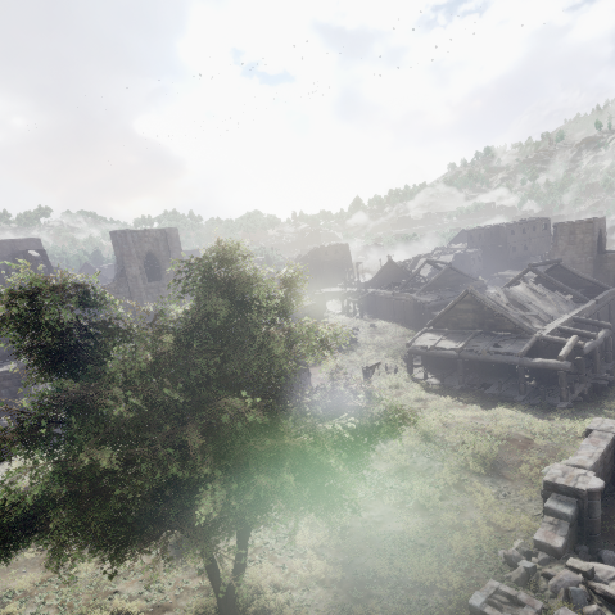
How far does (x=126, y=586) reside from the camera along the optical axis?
12.2 metres

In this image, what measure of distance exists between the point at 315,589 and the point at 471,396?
60.5 feet

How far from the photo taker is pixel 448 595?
10.5 meters

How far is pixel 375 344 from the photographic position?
39.3 metres

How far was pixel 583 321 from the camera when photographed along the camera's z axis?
2725 centimetres

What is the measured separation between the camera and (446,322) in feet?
102

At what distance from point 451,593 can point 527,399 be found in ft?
54.3

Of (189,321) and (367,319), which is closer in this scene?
(189,321)

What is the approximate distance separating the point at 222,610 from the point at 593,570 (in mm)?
10246

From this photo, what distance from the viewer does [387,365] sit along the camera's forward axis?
33.4 metres

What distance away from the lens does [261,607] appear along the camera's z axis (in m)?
10.7

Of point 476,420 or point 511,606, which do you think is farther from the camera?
point 476,420

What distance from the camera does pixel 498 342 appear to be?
87.0 feet

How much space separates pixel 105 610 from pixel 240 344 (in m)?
9.36

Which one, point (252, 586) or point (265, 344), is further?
point (252, 586)

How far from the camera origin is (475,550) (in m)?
12.5

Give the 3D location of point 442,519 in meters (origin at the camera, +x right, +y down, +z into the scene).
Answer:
(4.94, 7.76, 14.10)

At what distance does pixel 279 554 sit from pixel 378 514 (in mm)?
3991

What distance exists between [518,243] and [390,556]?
66120 millimetres

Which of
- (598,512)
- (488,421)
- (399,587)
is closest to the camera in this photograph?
(399,587)

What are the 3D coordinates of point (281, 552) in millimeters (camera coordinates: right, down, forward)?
(-831, 8191, 13047)

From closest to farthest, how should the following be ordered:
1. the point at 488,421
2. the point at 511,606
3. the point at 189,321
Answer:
the point at 189,321, the point at 511,606, the point at 488,421

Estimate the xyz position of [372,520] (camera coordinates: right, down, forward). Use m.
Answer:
(2.44, 7.90, 14.39)
